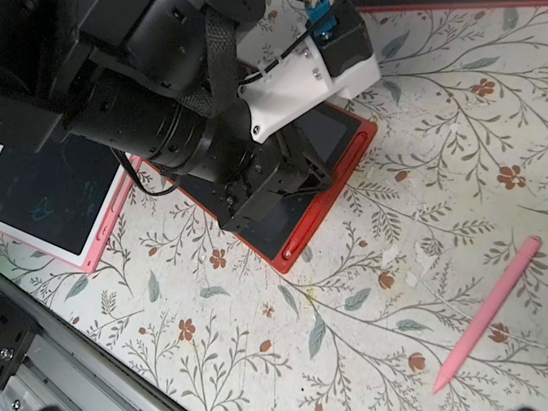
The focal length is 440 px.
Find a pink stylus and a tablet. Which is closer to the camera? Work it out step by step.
Pink stylus: at (530, 246), depth ≈ 29.8 cm
Tablet: at (51, 197), depth ≈ 52.3 cm
Depths: 29.8 < 52.3
Closer: pink stylus
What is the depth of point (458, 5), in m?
0.385
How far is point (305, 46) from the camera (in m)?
0.261
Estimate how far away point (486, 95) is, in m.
0.350
